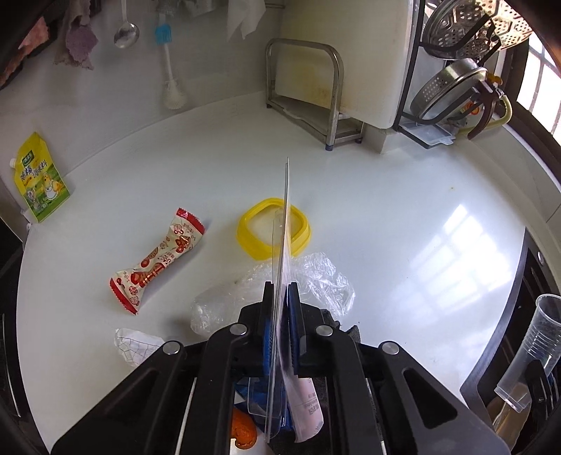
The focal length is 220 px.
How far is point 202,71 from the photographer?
30.2cm

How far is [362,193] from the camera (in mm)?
265

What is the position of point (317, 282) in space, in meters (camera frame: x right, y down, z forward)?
(0.032, 0.043, 0.182)

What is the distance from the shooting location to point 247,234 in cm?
20.9

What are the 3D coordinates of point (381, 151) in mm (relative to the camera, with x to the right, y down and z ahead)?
(172, -142, 317)

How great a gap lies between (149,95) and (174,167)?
0.569 ft

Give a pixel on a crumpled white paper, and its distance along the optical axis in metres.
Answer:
[135,345], 0.107 metres

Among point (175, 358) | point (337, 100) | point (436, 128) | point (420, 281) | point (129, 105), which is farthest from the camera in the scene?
point (436, 128)

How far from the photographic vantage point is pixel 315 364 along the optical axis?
0.218 ft

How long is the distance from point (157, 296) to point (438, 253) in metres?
0.322

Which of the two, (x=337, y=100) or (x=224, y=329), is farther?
(x=337, y=100)

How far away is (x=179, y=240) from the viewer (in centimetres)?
19.3

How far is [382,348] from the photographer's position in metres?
0.065

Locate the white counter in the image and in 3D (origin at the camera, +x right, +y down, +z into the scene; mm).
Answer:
(385,217), at (130, -21, 243)

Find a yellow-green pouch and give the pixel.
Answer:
(40,179)

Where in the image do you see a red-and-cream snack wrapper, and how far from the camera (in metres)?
(157,261), 0.179 metres

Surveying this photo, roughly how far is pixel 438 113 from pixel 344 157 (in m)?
0.174

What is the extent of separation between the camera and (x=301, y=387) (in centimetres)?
8.5

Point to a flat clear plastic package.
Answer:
(282, 245)

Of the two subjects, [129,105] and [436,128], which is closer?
[129,105]

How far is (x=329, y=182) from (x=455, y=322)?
0.238 metres

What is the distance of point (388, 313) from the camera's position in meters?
0.176
